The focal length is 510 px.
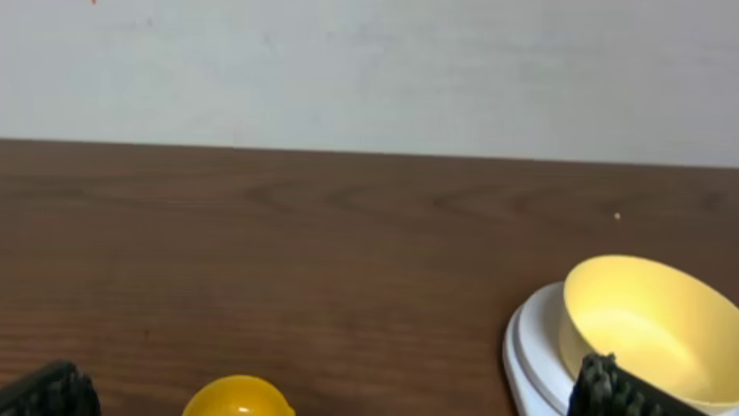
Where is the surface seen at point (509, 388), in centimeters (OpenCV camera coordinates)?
(10.0, 12.9, 36.8)

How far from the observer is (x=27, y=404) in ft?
0.236

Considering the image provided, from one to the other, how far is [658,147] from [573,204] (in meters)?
0.192

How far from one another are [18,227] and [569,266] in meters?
0.518

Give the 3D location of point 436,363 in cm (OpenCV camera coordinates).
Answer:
(4.9, 11.6, 38.0)

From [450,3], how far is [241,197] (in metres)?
0.302

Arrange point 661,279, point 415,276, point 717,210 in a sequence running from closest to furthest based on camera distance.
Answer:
point 661,279 → point 415,276 → point 717,210

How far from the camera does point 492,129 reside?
25.16 inches

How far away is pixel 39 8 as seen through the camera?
1.634 feet

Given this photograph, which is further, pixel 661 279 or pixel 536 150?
pixel 536 150

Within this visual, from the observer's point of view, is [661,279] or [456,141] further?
[456,141]

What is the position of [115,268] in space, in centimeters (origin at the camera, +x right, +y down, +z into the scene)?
(-21.9, 5.2, 42.2)

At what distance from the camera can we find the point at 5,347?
346 millimetres

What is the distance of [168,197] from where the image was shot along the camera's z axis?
51.3cm

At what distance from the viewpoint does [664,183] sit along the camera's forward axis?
0.644 m

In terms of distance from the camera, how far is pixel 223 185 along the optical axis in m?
0.542

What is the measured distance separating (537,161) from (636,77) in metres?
0.147

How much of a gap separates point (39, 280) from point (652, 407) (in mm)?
452

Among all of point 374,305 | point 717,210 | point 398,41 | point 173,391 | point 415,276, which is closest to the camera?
point 173,391

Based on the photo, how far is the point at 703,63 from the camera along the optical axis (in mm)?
623

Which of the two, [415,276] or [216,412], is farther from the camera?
[415,276]

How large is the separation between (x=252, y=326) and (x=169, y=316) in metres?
0.066

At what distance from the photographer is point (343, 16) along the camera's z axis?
21.33 inches
